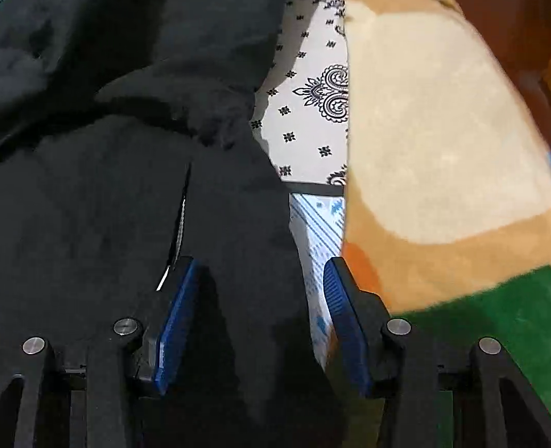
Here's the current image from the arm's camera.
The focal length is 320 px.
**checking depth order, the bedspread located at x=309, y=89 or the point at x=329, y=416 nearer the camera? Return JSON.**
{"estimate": "point at x=329, y=416"}

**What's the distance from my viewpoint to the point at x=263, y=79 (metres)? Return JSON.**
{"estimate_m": 0.166}

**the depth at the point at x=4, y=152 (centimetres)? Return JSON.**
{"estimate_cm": 12.5}

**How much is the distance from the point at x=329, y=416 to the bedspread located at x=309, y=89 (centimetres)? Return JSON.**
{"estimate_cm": 16.2}

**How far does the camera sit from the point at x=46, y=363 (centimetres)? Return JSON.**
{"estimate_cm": 5.7}

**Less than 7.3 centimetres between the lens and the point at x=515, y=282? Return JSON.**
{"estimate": false}

